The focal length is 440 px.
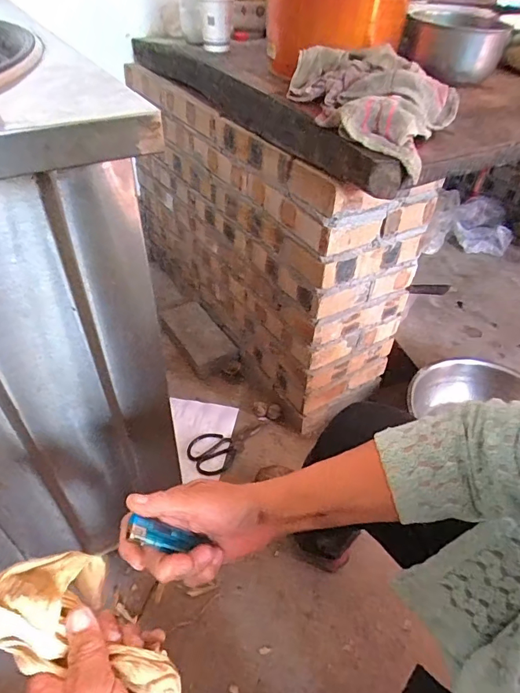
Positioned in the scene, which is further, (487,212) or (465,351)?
(487,212)

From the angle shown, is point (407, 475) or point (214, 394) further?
point (214, 394)

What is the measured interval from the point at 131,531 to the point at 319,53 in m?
0.65

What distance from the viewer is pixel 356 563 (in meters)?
0.77

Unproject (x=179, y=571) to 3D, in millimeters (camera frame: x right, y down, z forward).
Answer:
(-62, 171, 336)

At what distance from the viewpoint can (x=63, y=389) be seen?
0.45 metres

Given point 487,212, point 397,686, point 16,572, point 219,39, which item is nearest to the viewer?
point 16,572

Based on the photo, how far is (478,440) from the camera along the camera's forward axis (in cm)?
36.8

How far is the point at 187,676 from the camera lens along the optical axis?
647mm

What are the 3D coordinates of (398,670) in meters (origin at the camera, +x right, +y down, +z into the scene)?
(0.208, 0.486, 0.660)

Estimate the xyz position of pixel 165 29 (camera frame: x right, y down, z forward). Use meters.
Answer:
(-0.226, -0.763, 1.058)

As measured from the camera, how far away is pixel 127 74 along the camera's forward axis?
1100mm

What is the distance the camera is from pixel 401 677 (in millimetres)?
652

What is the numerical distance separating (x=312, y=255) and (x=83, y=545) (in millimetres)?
549

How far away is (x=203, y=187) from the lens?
94.9 cm

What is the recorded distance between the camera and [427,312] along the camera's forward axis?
129.3cm

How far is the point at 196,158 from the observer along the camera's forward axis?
3.040 feet

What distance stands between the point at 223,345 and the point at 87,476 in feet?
1.89

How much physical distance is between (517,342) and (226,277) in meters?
0.83

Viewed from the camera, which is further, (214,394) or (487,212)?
(487,212)

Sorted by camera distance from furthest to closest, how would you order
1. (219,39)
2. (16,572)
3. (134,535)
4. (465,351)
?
1. (465,351)
2. (219,39)
3. (134,535)
4. (16,572)

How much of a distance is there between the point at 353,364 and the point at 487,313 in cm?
61.6

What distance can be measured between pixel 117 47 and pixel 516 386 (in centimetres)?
127.8
